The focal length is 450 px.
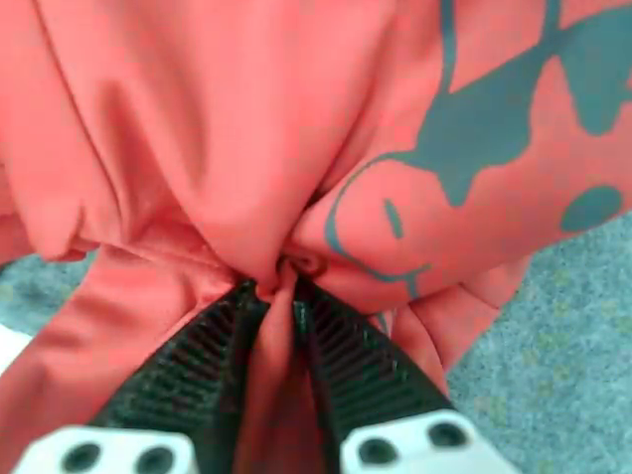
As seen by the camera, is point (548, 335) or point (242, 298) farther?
point (548, 335)

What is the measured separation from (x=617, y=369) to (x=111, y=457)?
0.146 metres

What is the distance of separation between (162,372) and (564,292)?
0.381 ft

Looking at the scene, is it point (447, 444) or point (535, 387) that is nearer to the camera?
point (447, 444)

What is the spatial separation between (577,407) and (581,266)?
46 millimetres

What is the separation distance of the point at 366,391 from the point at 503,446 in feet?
0.266

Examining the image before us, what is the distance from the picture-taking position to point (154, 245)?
119 mm

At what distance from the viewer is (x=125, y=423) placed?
8.1cm

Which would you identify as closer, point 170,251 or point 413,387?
point 413,387

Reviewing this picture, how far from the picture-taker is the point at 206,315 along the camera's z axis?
107mm

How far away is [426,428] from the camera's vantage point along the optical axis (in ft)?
0.256

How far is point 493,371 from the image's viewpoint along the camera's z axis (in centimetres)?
14.0

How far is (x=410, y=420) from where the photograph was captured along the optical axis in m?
0.080

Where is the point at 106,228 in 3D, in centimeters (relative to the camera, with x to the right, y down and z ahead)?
(-5.2, -0.2, 11.3)

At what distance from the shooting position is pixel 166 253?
120mm

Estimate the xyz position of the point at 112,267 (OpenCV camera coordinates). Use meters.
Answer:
(-0.055, 0.008, 0.122)

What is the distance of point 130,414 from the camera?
0.083 metres
